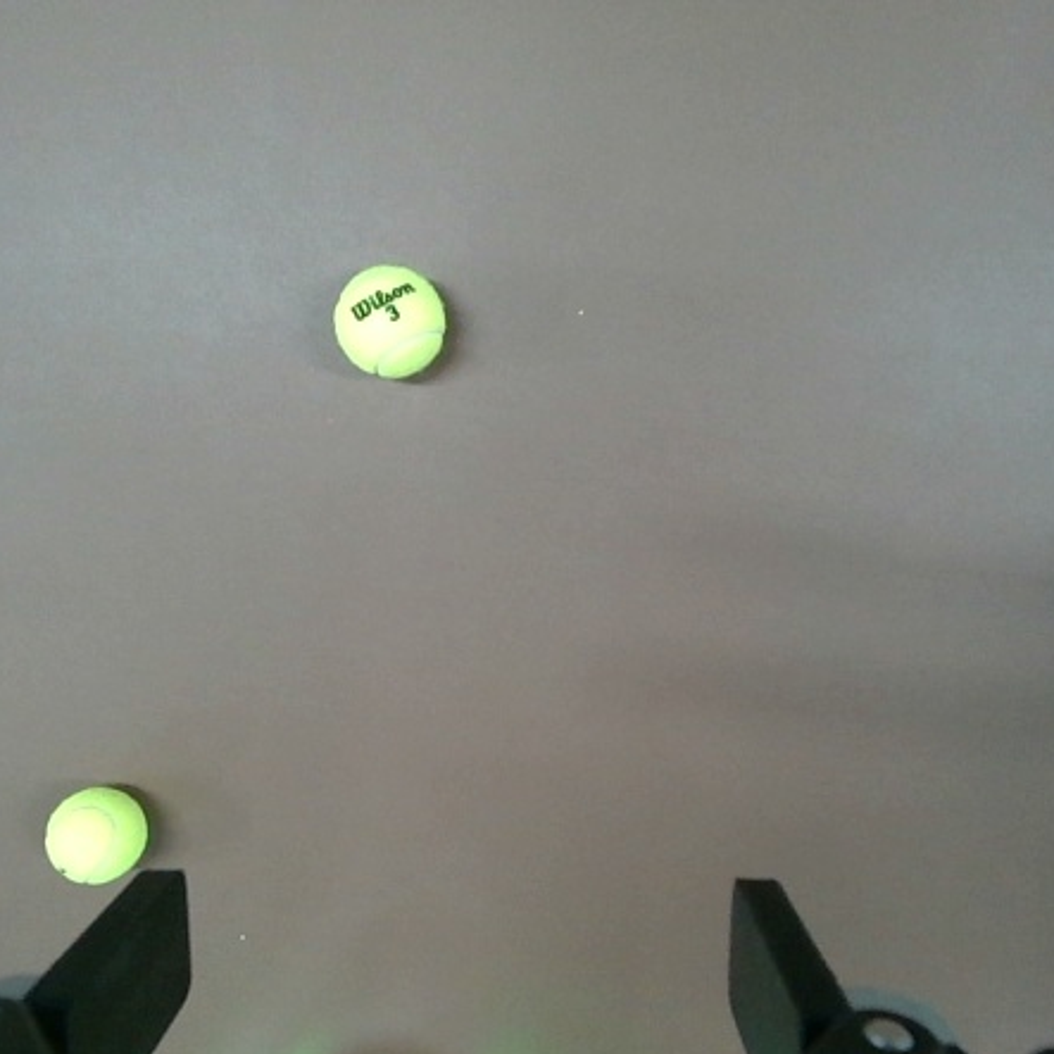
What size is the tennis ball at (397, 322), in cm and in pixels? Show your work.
Actual size ≈ 6.8 cm
Edges: (334, 322), (446, 322)
Size in the image = 446 - 334 = 112 px
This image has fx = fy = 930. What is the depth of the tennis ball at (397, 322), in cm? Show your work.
Depth = focal length × actual size / size in the image = 930 × 6.8 / 112 = 56.5 cm
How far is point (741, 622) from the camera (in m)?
0.650
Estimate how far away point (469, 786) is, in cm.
68.2
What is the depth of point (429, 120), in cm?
58.6
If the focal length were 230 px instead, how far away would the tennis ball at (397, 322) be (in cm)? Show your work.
Depth = focal length × actual size / size in the image = 230 × 6.8 / 112 = 14.0 cm
